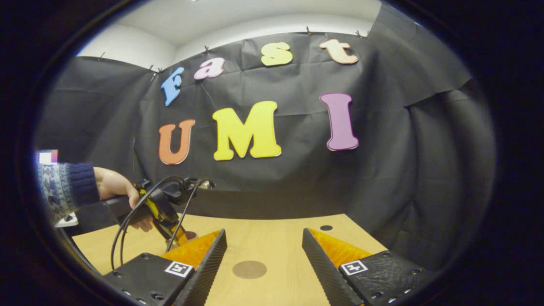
| closer: point 207,256 or point 238,204 | point 207,256 |
| camera-to-point 274,62 distance | 83cm |
| direct distance point 270,112–point 274,62 | 43cm |
| point 184,71 distance to camera | 96cm |
| which farther point 270,112 or point 289,252 | point 270,112 |
| lens-to-point 152,115 distance | 92cm |
| spatial distance point 152,115 to point 289,252 | 134cm |
